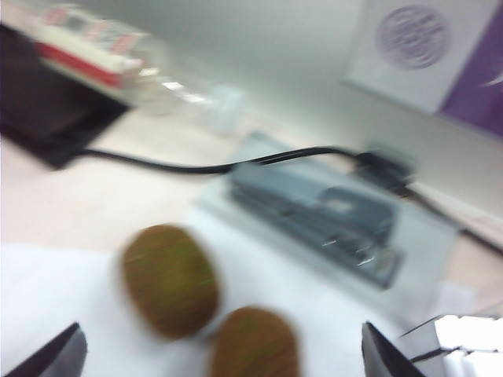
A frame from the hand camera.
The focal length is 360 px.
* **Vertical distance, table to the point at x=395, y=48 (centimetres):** 11
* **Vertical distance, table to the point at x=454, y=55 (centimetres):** 12
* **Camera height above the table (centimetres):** 25
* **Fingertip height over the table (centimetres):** 15
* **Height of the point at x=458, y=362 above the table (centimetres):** 6
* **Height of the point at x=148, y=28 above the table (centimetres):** 4
